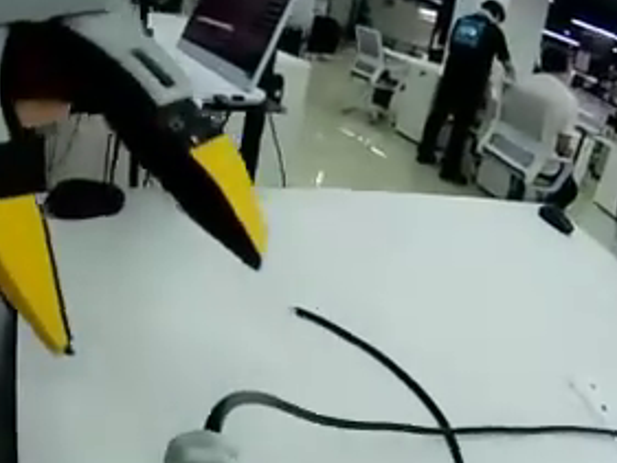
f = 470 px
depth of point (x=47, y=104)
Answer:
16.9 cm
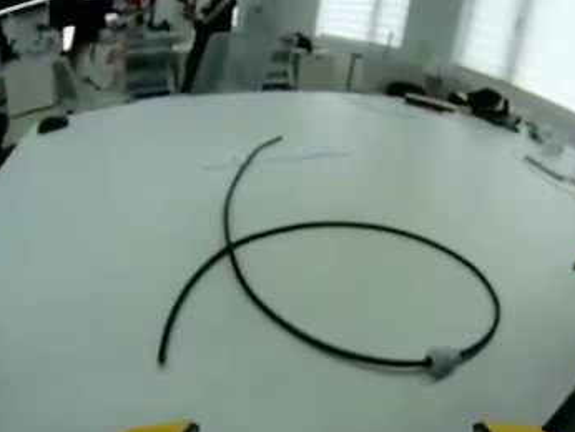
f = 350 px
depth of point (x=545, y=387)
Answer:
23.8 cm
